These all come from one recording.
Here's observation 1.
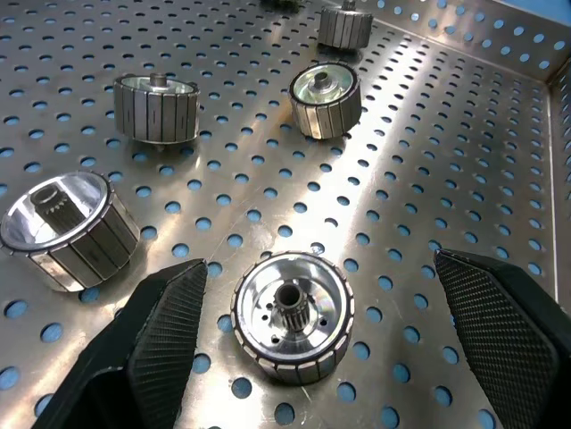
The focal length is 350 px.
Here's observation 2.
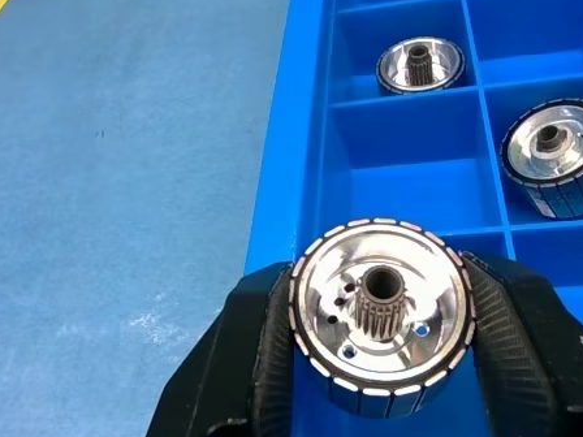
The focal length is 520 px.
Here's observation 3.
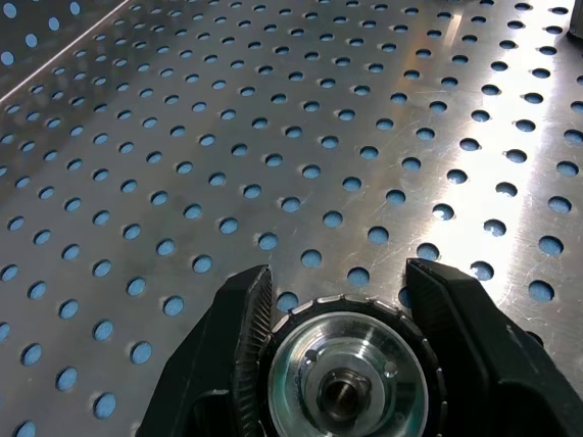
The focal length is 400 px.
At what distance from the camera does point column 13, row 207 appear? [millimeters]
150 millimeters

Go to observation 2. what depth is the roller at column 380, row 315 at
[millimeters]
94 millimeters

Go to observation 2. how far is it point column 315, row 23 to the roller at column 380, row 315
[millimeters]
121 millimeters

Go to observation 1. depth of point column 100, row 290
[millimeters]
121 millimeters

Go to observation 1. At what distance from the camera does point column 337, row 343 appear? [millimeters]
99 millimeters

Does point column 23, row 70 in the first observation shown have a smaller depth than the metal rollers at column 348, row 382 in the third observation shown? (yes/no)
No

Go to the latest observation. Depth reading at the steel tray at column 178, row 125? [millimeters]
163 millimeters

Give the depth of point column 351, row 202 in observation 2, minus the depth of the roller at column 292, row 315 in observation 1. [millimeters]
98 millimeters

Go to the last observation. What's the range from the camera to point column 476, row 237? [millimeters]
115 millimeters

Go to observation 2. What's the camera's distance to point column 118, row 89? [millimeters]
303 millimeters

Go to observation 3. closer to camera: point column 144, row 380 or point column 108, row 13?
Point column 144, row 380

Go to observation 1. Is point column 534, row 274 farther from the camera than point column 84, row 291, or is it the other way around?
Point column 534, row 274

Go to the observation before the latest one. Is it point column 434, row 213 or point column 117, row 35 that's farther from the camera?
Point column 117, row 35

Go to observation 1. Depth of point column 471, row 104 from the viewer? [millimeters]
241 millimeters

